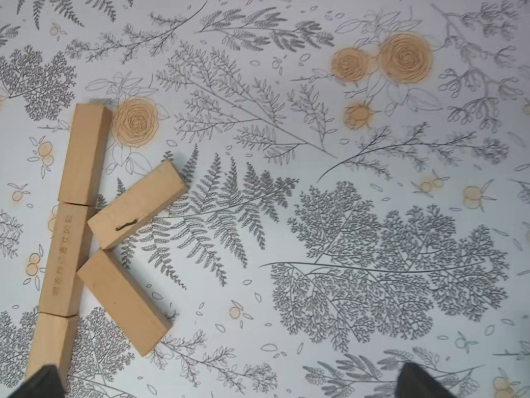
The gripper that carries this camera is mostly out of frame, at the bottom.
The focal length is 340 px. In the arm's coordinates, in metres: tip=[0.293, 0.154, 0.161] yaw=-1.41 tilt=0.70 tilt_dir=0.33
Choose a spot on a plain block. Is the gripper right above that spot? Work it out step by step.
Plain block: pixel (133, 311)
Spot straight below the gripper: (256, 314)
Error right in the image ~ -0.085 m
Error up in the image ~ 0.002 m
Image right, in the arm's axes = (cos(yaw), sin(yaw)) = (cos(-1.41), sin(-1.41)) = (0.160, -0.987)
Image up, in the arm's axes = (-sin(yaw), cos(yaw)) = (0.987, 0.160)
Move = error right * image right + error up * image up = -0.085 * (0.160, -0.987) + 0.002 * (0.987, 0.160) = (-0.012, 0.084) m
Target = tip + move = (0.293, 0.154) + (-0.012, 0.084) = (0.281, 0.238) m
Length of the move = sqrt((-0.012)**2 + 0.084**2) = 0.085 m
Lined up (within 0.02 m)? 0.085 >= 0.02, so no
